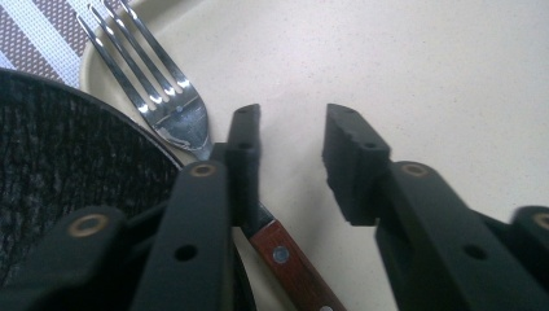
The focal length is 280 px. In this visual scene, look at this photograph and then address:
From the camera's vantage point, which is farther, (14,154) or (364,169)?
(14,154)

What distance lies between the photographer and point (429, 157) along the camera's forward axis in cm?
12.7

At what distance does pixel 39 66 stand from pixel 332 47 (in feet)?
0.424

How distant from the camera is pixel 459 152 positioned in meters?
0.129

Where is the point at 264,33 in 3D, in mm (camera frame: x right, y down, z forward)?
(-4, -57, 130)

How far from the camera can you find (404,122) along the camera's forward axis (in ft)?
0.423

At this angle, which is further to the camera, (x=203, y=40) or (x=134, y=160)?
(x=203, y=40)

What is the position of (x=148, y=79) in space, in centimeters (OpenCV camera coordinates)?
(-5.4, -3.3, 12.1)

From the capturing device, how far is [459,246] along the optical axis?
51 millimetres

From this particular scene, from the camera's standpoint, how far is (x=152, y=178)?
0.322 feet

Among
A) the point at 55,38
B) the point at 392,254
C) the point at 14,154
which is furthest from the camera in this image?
the point at 55,38

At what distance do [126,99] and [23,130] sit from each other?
0.118 feet

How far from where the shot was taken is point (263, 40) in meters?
0.130

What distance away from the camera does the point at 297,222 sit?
0.117 m

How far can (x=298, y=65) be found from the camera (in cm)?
12.9

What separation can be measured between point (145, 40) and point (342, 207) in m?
0.108

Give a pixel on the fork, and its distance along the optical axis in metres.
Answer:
(175, 117), 0.119 metres

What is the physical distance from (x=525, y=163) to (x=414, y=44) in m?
0.077
